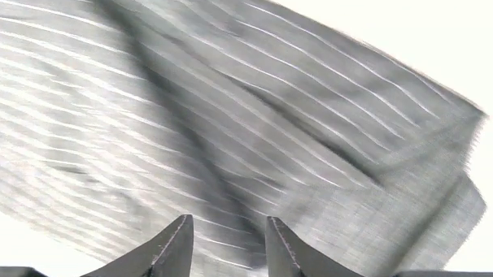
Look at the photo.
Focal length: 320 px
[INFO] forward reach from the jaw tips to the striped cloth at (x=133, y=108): 0.11 metres
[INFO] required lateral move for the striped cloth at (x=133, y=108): left
